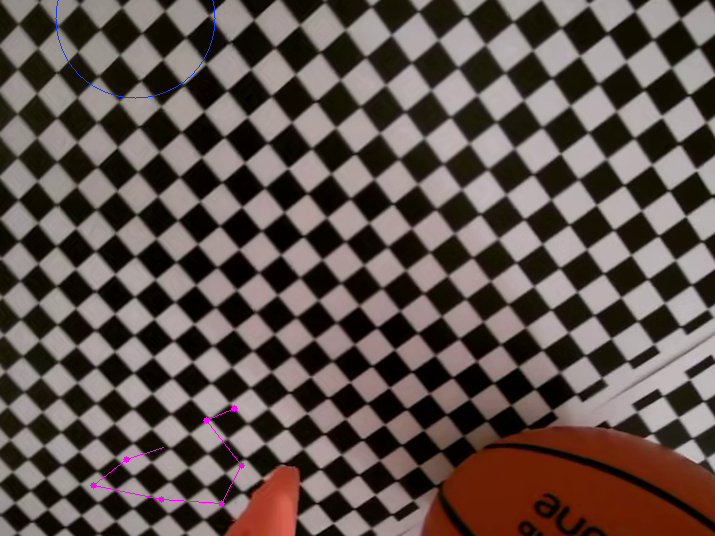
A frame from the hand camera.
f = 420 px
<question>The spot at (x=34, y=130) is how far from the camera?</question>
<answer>The camera is 112 millimeters from the spot at (x=34, y=130).</answer>
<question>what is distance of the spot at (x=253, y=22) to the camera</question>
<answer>106 millimeters or so.</answer>
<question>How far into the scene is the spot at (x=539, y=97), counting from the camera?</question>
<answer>It's roughly 109 millimeters from the lens.</answer>
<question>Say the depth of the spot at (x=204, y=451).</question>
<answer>Estimated at 133 millimeters.</answer>
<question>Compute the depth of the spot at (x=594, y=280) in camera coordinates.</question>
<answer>118 millimeters from the camera.</answer>
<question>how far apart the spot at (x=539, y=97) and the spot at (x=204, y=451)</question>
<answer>Looks like 140 millimeters.</answer>
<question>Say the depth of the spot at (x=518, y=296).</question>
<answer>The depth is 120 millimeters.</answer>
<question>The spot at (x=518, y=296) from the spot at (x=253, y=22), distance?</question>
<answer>They're about 100 millimeters apart.</answer>
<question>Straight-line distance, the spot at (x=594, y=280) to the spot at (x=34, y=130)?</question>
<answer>I'd say 157 millimeters.</answer>
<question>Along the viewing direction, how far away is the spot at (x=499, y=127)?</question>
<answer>I'd say 110 millimeters.</answer>
